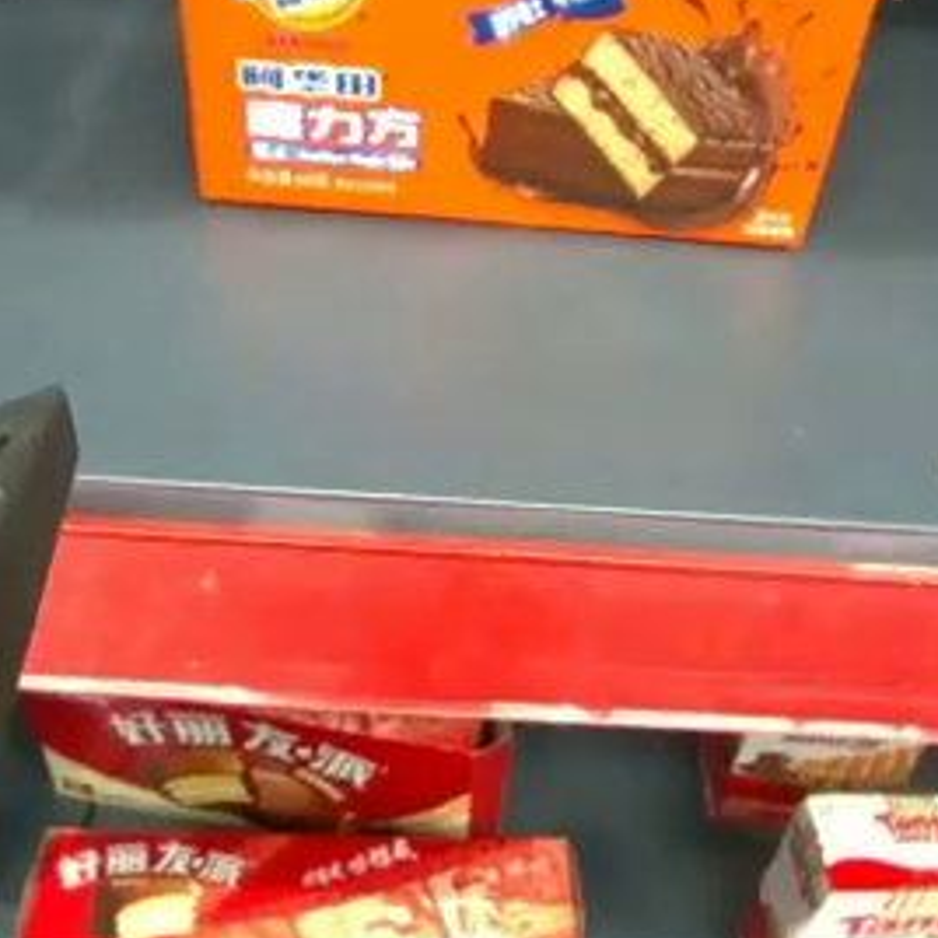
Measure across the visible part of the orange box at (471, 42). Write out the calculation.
Actual size: about 18.8 cm
Edge pixels: (187, 42), (862, 42)
Size in pixels = 862 - 187 = 675 px
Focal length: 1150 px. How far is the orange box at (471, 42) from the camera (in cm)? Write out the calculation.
Depth = focal length * actual size / size in pixels = 1150 * 18.8 / 675 = 32.0 cm
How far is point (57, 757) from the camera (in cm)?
60.1
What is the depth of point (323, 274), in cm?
32.5
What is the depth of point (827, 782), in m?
0.61
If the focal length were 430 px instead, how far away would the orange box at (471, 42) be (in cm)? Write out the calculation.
Depth = focal length * actual size / size in pixels = 430 * 18.8 / 675 = 12.0 cm
